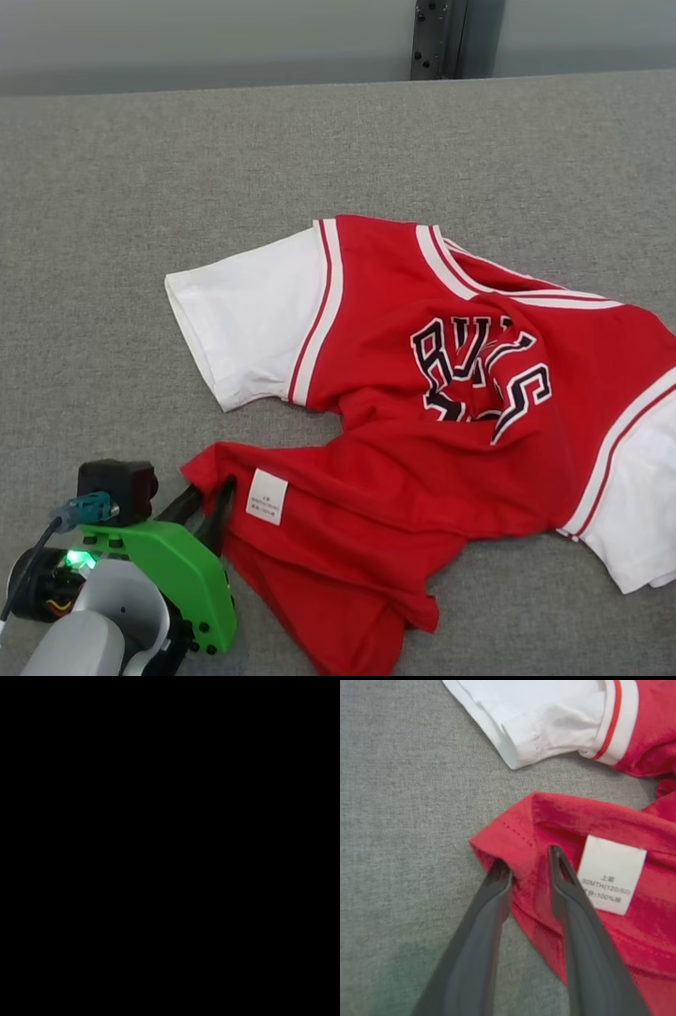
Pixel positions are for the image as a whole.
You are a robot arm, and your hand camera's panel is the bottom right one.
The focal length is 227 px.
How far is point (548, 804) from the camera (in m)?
0.100
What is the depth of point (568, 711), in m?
0.115
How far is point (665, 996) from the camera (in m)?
0.098
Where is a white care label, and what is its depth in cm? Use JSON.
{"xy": [610, 873], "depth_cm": 10.1}
